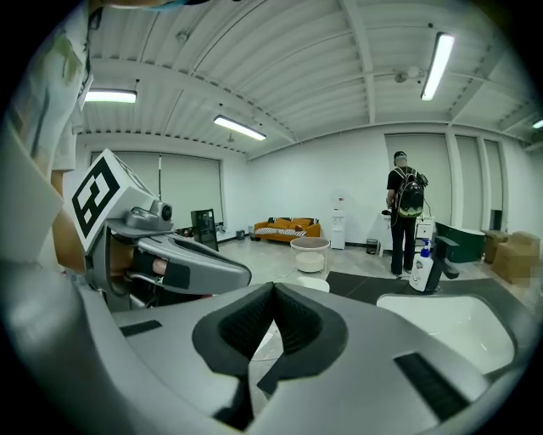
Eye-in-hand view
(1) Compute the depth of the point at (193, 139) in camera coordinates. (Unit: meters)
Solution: 2.85 m
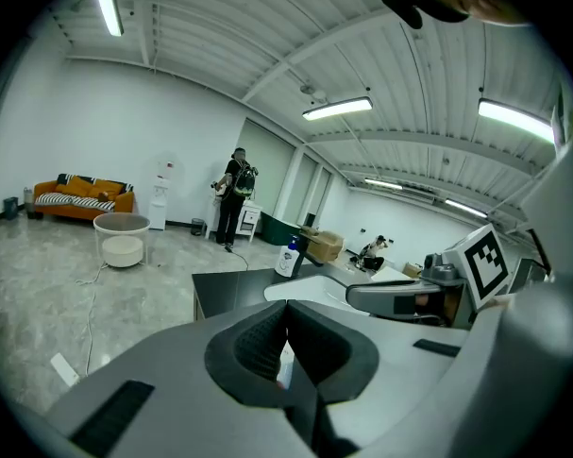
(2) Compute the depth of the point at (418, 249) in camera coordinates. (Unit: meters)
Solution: 3.76 m
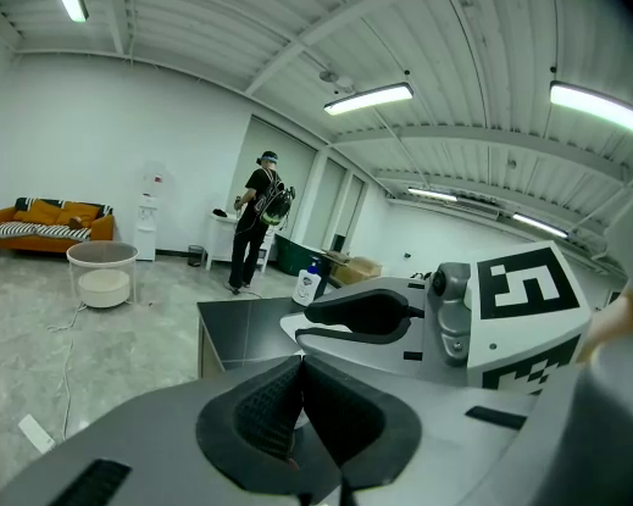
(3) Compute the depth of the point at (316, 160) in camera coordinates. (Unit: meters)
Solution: 3.92 m
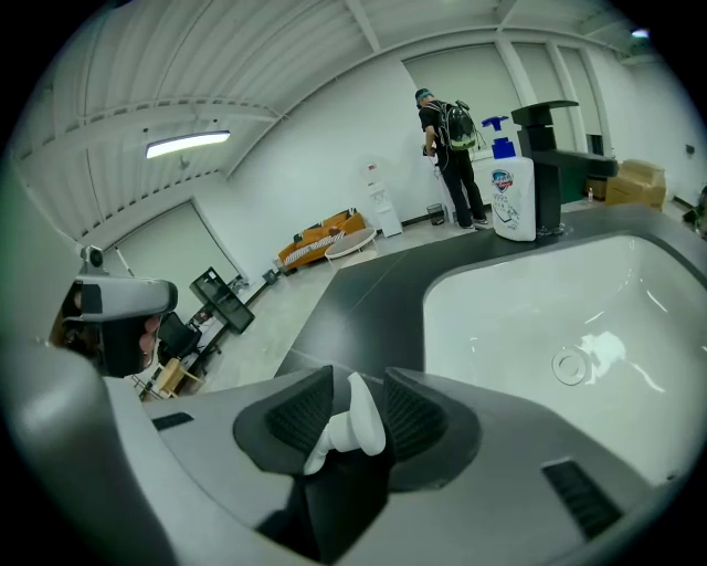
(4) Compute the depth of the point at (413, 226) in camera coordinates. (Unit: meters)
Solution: 2.73 m
